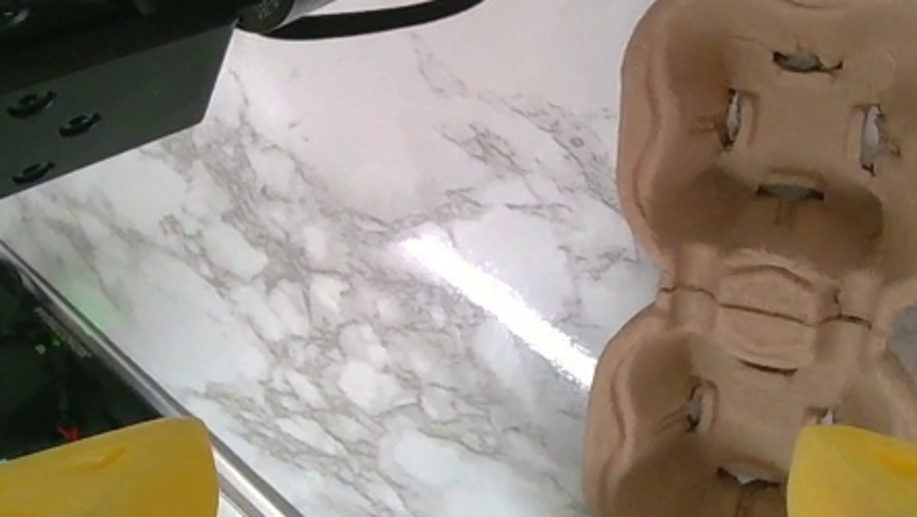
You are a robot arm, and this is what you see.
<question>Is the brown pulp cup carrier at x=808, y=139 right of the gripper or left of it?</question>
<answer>right</answer>
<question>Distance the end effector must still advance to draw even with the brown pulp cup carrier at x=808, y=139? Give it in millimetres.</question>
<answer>187</answer>
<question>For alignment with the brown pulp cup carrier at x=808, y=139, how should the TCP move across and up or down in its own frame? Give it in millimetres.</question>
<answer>right: 105, then down: 42</answer>
